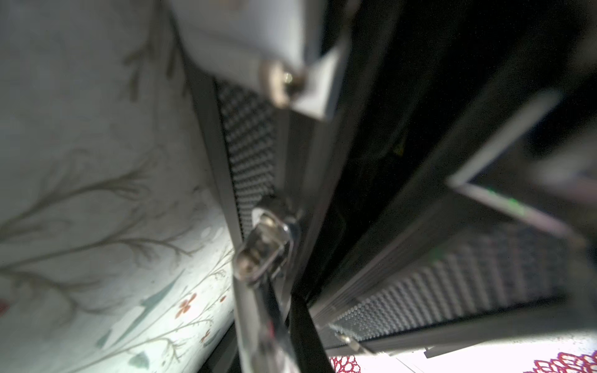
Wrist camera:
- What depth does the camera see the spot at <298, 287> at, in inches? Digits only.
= 3.3
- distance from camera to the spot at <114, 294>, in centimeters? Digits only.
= 6.2
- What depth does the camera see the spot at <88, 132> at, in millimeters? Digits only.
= 39
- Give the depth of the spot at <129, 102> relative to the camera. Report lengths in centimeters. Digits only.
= 4.2
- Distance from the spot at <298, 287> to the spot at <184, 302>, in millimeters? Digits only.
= 56
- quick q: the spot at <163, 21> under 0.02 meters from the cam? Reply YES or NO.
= NO
